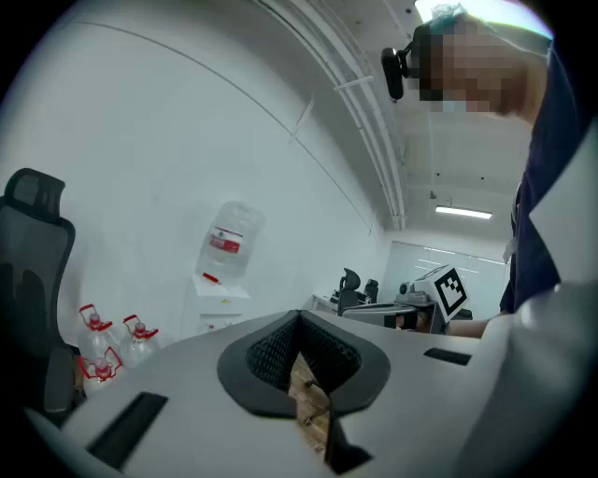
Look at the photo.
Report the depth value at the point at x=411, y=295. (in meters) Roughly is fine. Somewhere near 0.17 m.
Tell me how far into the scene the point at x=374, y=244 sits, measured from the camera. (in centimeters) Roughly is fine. About 276 cm from the camera.
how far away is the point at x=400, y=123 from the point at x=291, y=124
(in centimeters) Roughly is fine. roughly 198 cm
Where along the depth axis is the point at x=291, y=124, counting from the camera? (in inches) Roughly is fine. The camera is 40 in from the point at x=291, y=124.
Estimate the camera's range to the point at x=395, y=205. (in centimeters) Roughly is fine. About 247 cm.
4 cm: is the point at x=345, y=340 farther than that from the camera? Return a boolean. true
